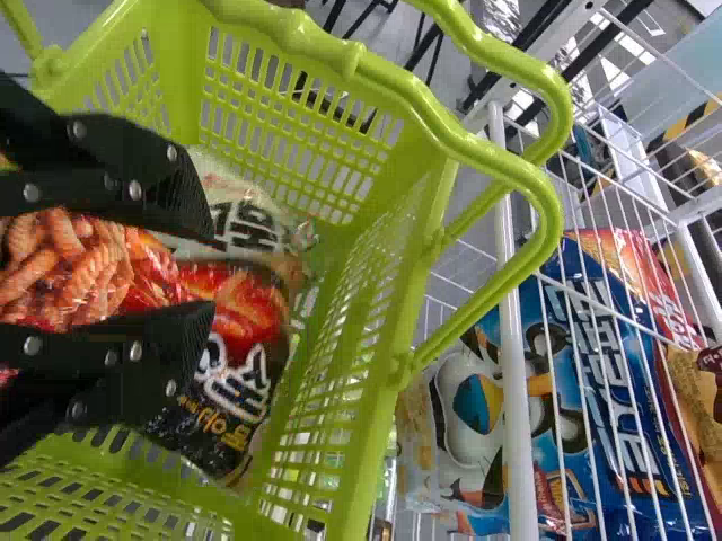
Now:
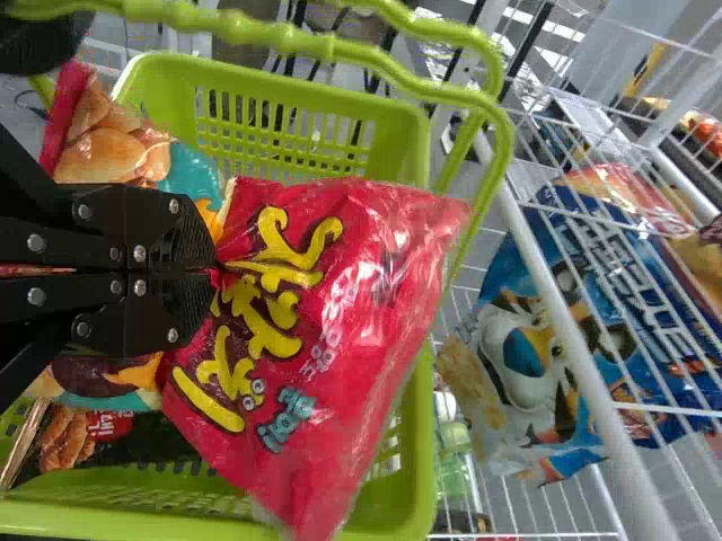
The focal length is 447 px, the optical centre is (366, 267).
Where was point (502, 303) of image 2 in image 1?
[471, 342]
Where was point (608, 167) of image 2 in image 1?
[628, 235]
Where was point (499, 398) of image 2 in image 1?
[435, 439]
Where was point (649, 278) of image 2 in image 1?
[627, 375]
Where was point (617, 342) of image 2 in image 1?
[571, 430]
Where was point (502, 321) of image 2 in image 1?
[465, 362]
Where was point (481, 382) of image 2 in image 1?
[423, 415]
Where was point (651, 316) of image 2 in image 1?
[614, 415]
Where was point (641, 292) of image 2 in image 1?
[613, 386]
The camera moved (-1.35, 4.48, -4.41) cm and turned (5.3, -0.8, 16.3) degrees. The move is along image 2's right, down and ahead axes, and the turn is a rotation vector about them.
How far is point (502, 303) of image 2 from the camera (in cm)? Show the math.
Match in image 1: (471, 342)
Lens distortion: small
With the camera's turn undone = (471, 342) rotated by (-5.3, 0.8, -16.3) degrees = (502, 351)
Parallax in y = 351 - 303 = 48 px
Pixels from centre = 351 - 267 = 84 px
Depth = (focal length · move down - pixels from centre · move ahead) / parallax = (447 · 4.48 - 84 · (-4.41)) / 48 = (2002.56 - (-370.44)) / 48 = 2373 / 48 = 49.4 cm
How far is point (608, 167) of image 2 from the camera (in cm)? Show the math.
Match in image 1: (628, 235)
Lens distortion: small
With the camera's turn undone = (628, 235) rotated by (-5.3, 0.8, -16.3) degrees = (620, 203)
Parallax in y = 203 - 167 = 36 px
Pixels from centre = 203 - 267 = -64 px
Depth = (focal length · move down - pixels from centre · move ahead) / parallax = (447 · 4.48 - (-64) · (-4.41)) / 36 = (2002.56 - 282.24) / 36 = 1720.32 / 36 = 47.8 cm
